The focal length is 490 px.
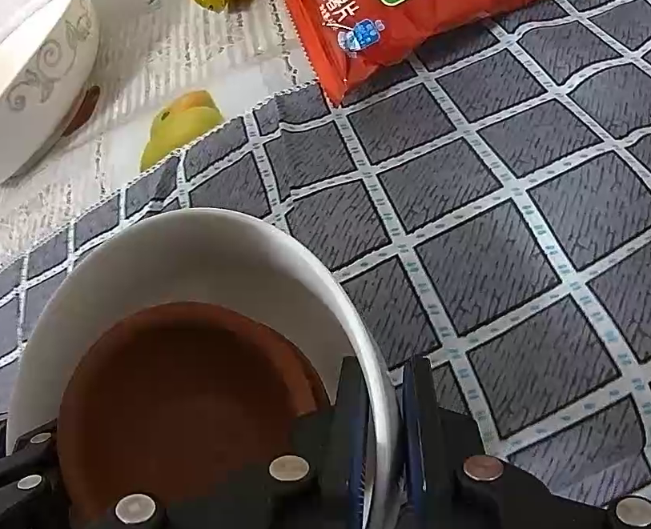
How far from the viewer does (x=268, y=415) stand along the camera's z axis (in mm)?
114

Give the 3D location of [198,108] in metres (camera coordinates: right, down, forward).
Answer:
(-0.068, -0.081, 0.244)

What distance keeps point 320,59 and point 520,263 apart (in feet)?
0.399

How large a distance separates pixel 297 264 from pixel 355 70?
0.109 metres

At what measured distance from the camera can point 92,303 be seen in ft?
0.484

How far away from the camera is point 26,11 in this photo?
340mm

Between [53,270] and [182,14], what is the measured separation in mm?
209

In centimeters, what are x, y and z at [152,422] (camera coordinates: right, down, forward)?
(-4.7, 4.2, 12.2)

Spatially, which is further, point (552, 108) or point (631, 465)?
point (552, 108)

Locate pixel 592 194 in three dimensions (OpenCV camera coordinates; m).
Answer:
(0.087, -0.023, 0.145)

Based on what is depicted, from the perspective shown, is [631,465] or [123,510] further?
[631,465]

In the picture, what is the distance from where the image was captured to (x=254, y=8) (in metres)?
0.289

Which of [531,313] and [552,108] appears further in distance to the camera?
[552,108]

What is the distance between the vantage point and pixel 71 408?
119mm

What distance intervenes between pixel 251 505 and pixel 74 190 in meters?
0.248

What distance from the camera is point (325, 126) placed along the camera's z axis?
20.9 cm

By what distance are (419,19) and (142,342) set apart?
0.157 metres

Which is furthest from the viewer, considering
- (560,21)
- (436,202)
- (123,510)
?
(560,21)

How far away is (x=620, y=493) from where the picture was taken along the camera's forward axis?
10.8 centimetres

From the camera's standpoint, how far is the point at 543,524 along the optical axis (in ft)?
0.203

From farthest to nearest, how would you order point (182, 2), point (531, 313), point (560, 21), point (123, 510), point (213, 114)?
1. point (182, 2)
2. point (213, 114)
3. point (560, 21)
4. point (531, 313)
5. point (123, 510)

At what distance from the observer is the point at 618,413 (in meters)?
0.108
